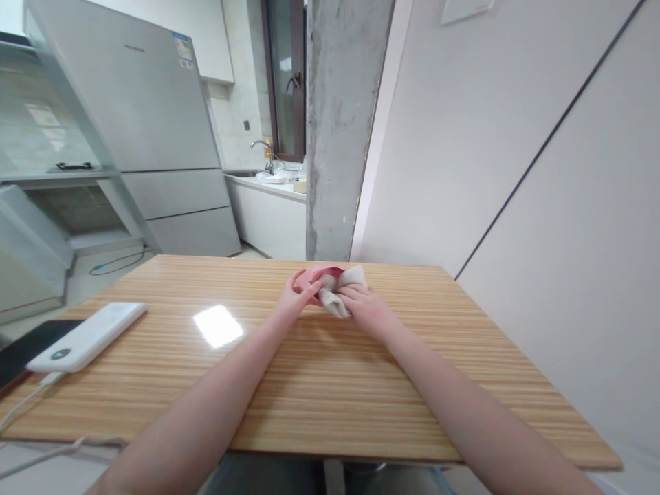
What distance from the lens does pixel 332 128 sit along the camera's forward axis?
633 mm

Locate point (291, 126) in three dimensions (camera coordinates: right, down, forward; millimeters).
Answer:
(-336, -1384, 1799)

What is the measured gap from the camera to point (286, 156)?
1.917 metres

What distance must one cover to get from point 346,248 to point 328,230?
12.3 cm

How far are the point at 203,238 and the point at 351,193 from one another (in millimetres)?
1324

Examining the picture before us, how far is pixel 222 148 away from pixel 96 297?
2.386m

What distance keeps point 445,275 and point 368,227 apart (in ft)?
1.082

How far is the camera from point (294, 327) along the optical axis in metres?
0.404

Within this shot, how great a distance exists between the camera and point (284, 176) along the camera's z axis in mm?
1337

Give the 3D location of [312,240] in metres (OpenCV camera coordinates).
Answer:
(-0.081, -0.046, 0.983)

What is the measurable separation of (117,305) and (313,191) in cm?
70.3

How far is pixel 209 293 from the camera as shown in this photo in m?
0.491

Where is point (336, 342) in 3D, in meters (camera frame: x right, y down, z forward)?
(0.011, 0.224, 0.386)

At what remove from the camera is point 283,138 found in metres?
1.896

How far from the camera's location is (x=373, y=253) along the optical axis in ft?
2.816

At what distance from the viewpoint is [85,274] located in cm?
166.1

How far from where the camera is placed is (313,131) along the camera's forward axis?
0.687m
